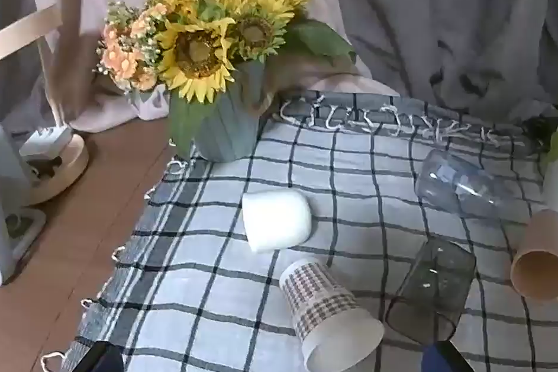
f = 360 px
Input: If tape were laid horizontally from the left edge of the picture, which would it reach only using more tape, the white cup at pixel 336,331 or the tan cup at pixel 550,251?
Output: the tan cup
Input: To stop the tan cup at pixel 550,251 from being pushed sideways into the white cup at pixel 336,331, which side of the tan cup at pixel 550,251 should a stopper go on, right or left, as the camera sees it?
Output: left
